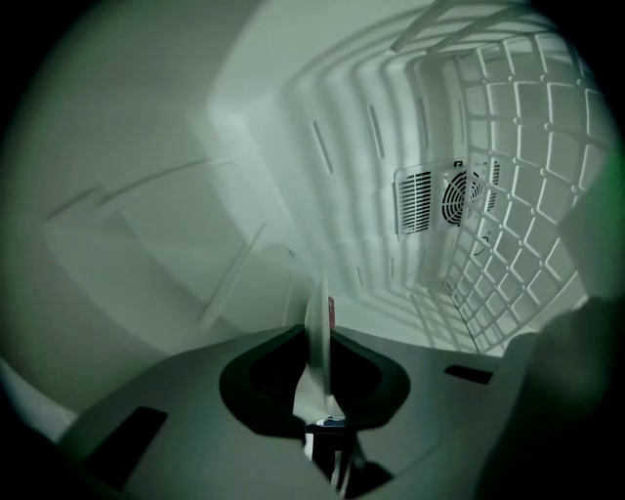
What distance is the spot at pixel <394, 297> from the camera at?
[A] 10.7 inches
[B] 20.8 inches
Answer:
[A] 10.7 inches
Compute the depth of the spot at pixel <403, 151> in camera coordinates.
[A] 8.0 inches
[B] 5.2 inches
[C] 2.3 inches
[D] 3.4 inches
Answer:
[B] 5.2 inches
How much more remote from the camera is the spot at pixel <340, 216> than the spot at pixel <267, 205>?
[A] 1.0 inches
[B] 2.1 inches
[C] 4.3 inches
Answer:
[A] 1.0 inches
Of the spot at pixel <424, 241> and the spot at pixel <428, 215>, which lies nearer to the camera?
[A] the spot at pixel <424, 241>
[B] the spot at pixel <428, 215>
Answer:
[B] the spot at pixel <428, 215>
